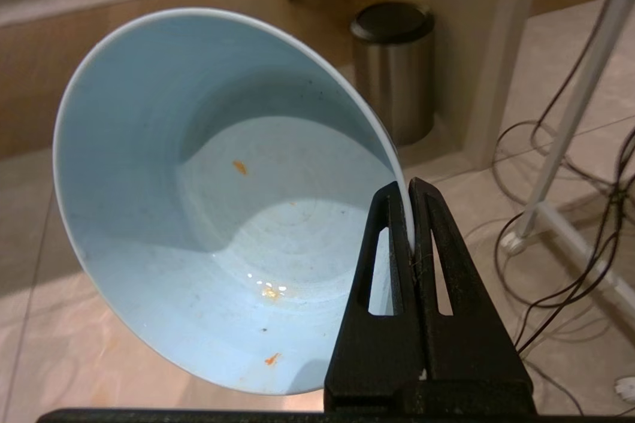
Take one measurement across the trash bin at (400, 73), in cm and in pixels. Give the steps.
Physical size ≈ 19.6 cm
Edge pixels: (355, 73), (433, 73)
Size in pixels = 433 - 355 = 78 px
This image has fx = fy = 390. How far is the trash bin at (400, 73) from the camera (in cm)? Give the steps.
Distance from the camera = focal length · physical size / size in pixels = 390 · 19.6 / 78 = 98.0 cm
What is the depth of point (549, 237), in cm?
88.5
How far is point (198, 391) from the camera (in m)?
0.725
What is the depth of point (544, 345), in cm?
74.7
